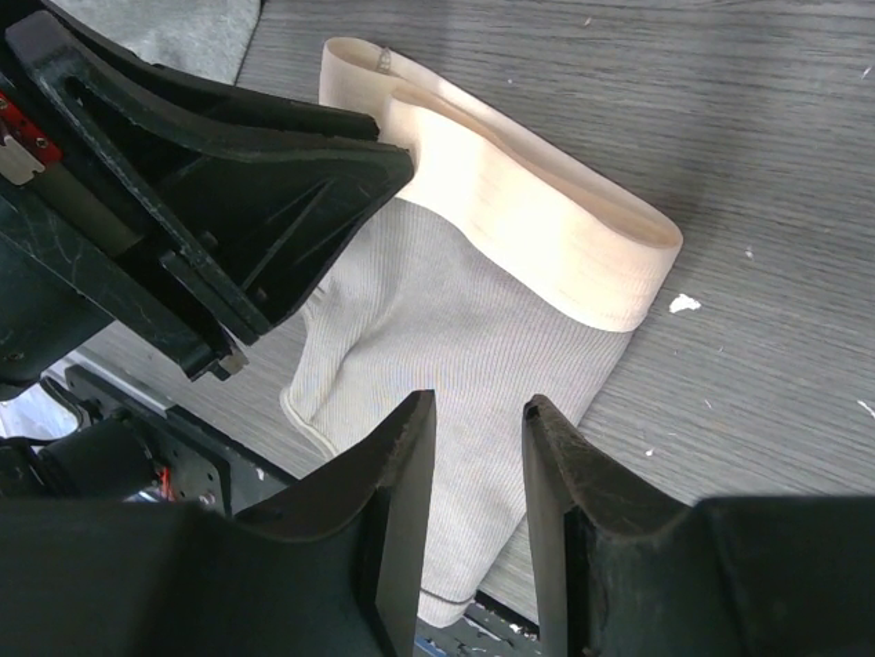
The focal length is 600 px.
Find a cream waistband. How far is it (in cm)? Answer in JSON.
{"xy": [585, 243], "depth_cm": 19.0}
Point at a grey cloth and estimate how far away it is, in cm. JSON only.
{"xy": [423, 319], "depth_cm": 25.5}
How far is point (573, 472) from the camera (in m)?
0.09
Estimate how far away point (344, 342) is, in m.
0.28
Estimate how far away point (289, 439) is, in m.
0.36
